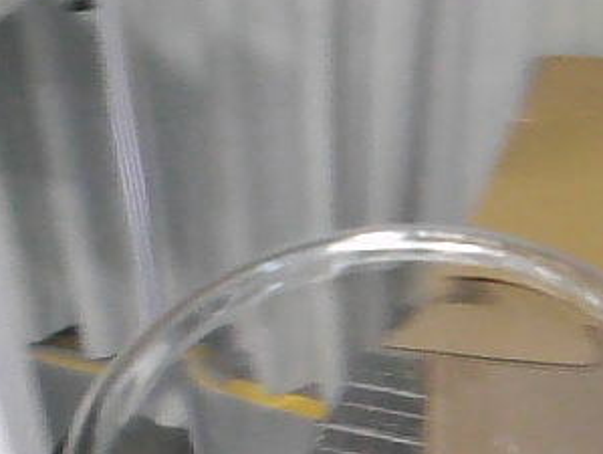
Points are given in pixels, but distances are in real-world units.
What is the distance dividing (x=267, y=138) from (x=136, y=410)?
4.702 ft

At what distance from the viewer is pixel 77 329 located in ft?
6.355

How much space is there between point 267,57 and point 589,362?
1377mm

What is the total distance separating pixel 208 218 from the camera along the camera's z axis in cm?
169.0

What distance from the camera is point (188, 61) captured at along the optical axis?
155.2 cm

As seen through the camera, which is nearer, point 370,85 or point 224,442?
point 224,442

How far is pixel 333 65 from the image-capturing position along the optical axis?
1395mm

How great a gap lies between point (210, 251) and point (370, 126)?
393 millimetres

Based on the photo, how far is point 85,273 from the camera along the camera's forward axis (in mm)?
1811

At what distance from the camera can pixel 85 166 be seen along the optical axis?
1.701 m

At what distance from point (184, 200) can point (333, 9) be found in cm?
47.1

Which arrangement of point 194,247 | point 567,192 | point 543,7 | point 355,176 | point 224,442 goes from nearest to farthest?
point 224,442, point 567,192, point 543,7, point 355,176, point 194,247

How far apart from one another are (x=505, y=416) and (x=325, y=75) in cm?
128.8

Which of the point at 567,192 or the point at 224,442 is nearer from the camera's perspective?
the point at 224,442

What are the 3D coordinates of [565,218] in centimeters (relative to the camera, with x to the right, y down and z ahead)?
(26.4, -0.8, 98.0)

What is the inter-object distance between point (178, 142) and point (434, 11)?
0.477 m

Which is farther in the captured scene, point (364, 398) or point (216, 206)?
point (216, 206)

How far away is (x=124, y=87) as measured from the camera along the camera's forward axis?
1023 millimetres

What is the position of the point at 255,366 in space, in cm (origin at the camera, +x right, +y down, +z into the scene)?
(-0.5, 1.7, 12.0)

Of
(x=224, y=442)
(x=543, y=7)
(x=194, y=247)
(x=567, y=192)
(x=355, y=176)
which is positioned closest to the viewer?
(x=224, y=442)

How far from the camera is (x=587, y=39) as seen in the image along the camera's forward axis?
1.361m

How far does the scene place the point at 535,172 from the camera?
42.74 inches

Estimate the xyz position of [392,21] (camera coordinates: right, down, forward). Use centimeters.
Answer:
(12.7, -28.8, 139.3)
